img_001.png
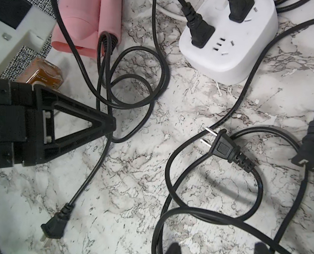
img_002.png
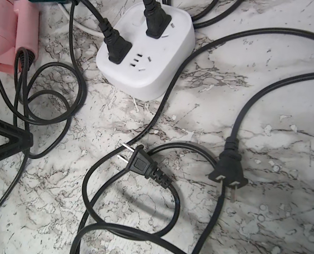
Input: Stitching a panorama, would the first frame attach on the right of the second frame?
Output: No
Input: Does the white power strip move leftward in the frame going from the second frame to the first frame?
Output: No
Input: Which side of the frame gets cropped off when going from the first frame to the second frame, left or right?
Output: Left
